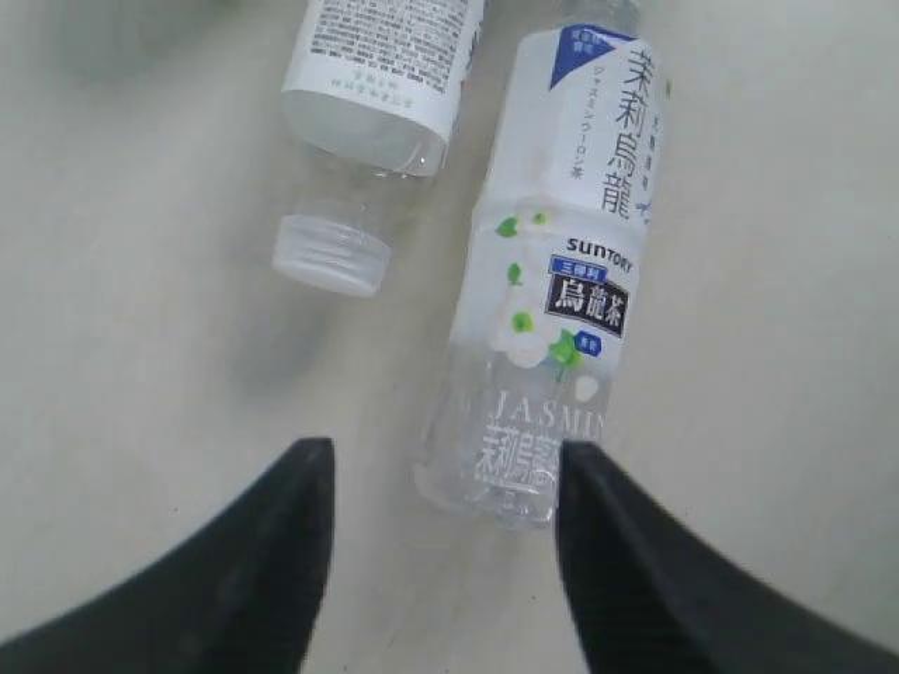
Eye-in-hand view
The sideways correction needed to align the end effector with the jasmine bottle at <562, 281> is 36 mm to the right.
